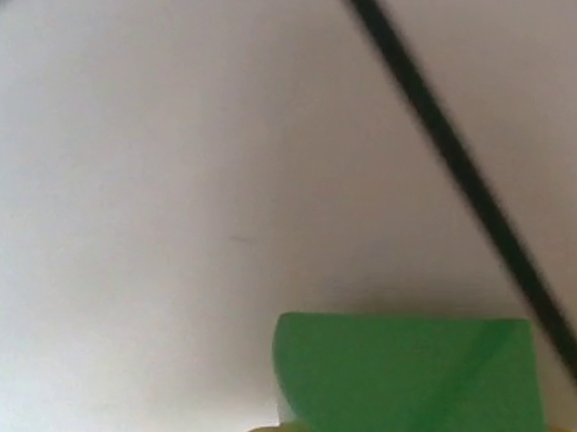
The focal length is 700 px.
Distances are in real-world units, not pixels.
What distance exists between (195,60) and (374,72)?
23mm

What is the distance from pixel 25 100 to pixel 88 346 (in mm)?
38

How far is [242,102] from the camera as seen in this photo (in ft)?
0.30

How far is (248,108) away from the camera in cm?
9.1

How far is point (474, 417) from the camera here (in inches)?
2.71

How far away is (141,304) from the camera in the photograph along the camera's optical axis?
0.348 ft

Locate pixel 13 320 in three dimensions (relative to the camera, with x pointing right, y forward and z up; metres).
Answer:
(-0.042, 0.113, -0.016)

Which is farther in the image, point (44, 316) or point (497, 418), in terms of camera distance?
point (44, 316)

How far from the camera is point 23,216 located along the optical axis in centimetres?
10.6

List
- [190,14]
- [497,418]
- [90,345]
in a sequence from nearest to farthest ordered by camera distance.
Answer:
1. [497,418]
2. [190,14]
3. [90,345]

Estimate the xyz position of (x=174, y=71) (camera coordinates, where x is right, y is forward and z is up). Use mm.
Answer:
(-14, 92, 19)

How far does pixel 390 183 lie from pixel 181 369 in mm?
44

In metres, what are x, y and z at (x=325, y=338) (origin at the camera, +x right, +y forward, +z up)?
(0.005, 0.085, -0.015)

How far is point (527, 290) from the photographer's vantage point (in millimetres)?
89

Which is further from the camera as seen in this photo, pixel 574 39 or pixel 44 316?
pixel 44 316

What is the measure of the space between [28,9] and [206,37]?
24 millimetres

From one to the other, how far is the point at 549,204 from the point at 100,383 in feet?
0.24

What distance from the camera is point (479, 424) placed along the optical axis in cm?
6.8

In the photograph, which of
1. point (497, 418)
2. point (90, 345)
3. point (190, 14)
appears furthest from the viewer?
point (90, 345)

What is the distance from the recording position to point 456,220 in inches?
3.48

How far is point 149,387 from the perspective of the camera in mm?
111

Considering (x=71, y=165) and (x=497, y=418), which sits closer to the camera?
(x=497, y=418)
